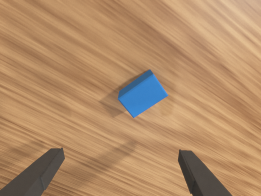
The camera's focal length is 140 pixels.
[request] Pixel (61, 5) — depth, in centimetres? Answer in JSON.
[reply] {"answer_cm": 10.7}
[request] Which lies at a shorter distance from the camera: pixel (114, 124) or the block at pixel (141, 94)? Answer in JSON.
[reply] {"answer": "block at pixel (141, 94)"}
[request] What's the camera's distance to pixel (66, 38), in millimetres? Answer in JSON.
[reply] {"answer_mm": 115}
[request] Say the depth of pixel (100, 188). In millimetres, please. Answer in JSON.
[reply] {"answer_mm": 178}
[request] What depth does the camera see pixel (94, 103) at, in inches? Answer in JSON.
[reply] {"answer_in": 5.3}
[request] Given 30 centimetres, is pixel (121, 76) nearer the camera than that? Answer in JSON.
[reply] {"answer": true}
